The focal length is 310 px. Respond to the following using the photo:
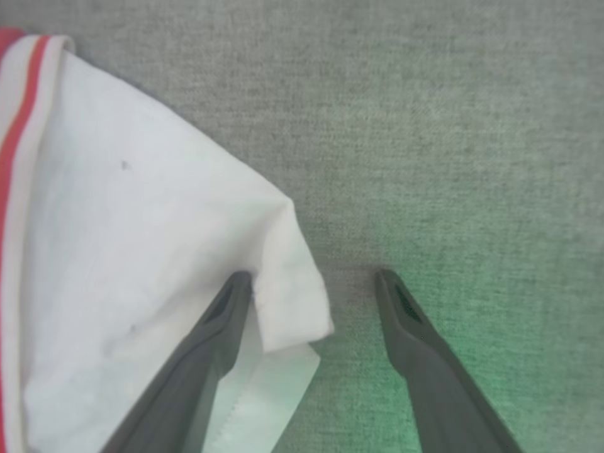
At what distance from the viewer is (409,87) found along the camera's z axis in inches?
3.83

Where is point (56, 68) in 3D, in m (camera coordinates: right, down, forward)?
(-0.081, -0.052, 0.100)

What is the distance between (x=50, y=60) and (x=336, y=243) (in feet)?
0.370

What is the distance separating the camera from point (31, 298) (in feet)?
0.344

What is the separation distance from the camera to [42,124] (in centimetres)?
9.9

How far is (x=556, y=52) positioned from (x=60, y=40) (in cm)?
15.9

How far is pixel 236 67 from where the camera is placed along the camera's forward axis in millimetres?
100

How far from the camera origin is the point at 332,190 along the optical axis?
0.100 meters

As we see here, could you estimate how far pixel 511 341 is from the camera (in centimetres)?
9.8

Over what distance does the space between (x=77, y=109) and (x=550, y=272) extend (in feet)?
0.528

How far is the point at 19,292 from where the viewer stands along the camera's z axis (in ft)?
0.342

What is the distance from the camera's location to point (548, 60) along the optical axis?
0.299 ft

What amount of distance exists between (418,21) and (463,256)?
2.97 inches

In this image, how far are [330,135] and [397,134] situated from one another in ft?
0.070

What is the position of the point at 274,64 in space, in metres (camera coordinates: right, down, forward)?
(-0.009, -0.052, 0.099)

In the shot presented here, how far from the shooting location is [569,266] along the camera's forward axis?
0.094 m

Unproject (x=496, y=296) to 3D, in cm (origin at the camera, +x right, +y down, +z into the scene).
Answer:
(6.2, 2.2, 9.7)

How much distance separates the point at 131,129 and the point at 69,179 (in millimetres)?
26
